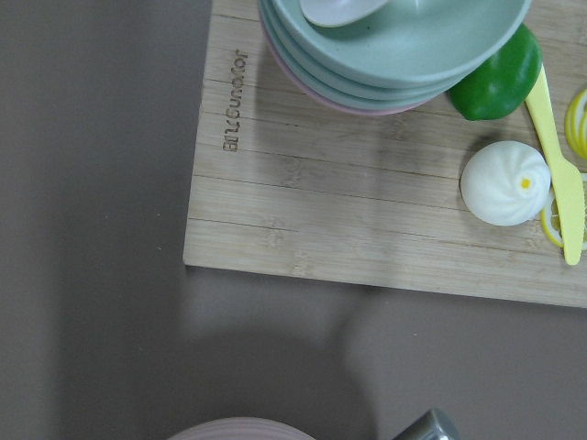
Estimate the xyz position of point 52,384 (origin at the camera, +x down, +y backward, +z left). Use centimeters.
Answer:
(12.1, -30.9, 17.7)

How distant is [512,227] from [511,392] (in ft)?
0.433

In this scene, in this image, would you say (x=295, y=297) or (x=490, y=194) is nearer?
(x=490, y=194)

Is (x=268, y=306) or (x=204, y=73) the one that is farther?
(x=268, y=306)

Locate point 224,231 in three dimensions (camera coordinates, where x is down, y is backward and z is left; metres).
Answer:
(0.009, -0.301, 0.050)

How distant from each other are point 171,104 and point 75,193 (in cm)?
9.4

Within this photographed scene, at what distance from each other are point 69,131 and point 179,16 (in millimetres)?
114

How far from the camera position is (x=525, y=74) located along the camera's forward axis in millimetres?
267

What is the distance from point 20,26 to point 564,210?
41.5cm

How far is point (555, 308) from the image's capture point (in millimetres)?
333

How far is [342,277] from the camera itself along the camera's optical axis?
311mm

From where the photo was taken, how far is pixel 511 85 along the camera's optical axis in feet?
0.877

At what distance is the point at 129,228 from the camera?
1.008 feet

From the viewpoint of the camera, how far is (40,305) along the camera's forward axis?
0.306 meters

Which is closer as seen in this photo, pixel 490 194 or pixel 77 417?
pixel 490 194

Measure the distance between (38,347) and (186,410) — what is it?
117mm

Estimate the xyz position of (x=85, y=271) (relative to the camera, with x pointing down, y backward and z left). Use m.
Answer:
(0.038, -0.307, 0.151)

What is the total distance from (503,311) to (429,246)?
8.2 centimetres

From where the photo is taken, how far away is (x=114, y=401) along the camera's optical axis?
1.027ft

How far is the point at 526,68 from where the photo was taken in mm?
266

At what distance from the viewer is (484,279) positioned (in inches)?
12.64
